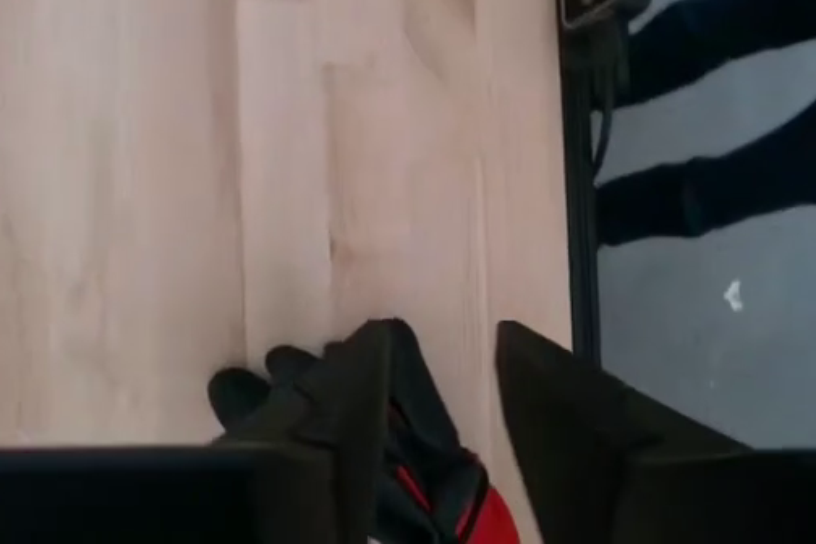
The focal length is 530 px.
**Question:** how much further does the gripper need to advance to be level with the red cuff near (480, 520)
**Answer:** 3.7 inches

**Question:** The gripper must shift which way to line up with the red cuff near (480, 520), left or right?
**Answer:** right

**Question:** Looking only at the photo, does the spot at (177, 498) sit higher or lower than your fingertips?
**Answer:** lower

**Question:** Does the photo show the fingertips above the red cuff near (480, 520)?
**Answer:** yes

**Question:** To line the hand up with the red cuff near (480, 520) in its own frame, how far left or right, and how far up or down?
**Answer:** 1.1 inches right, 5.8 inches down

